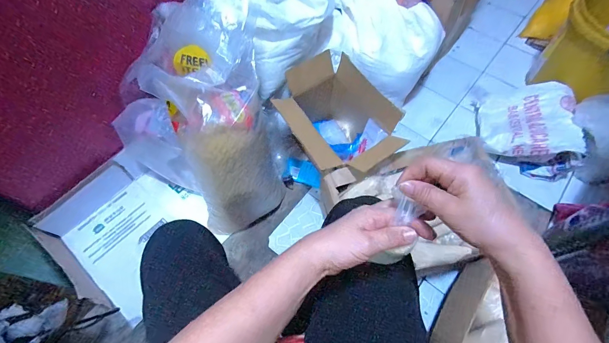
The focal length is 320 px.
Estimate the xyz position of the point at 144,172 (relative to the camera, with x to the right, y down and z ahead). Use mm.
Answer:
(-497, 2, 997)

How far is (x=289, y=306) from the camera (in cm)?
33.1

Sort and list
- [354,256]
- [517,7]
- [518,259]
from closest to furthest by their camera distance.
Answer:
1. [518,259]
2. [354,256]
3. [517,7]

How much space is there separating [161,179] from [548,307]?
0.96m

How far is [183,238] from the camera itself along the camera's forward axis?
0.57 meters

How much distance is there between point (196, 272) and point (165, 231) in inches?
3.76

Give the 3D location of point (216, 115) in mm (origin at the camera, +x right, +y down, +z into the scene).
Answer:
(-182, -115, 661)

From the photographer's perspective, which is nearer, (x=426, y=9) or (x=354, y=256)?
(x=354, y=256)

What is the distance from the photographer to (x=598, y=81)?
91.8 cm

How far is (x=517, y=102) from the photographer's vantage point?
1.02 m

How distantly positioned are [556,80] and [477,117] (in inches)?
10.37

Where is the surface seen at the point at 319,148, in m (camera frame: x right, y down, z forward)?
(0.041, -0.065, 0.883)

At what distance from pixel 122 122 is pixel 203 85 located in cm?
33.2

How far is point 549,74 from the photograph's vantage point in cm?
104.5

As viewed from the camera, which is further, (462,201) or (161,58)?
(161,58)

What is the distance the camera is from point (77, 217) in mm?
909

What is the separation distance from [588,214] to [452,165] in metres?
0.64

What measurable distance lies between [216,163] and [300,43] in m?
0.36

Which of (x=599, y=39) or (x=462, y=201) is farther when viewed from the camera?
(x=599, y=39)

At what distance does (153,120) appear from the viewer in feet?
2.63

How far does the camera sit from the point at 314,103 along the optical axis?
3.344 feet

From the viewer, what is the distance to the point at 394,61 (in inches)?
36.89

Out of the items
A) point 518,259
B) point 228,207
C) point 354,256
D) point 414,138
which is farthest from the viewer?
point 414,138
